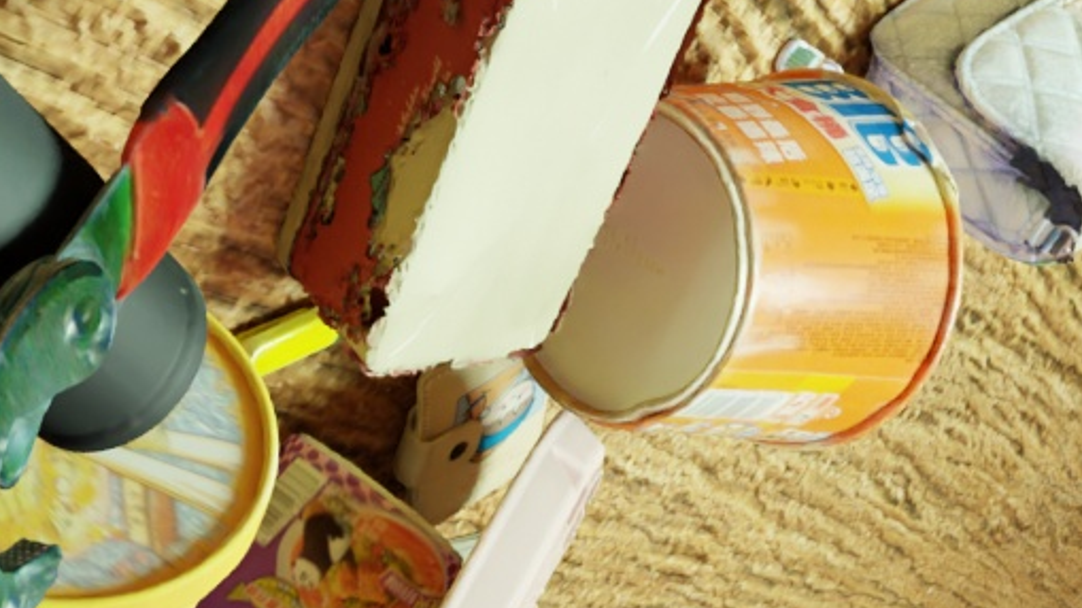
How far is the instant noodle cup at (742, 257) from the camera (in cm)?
72.6
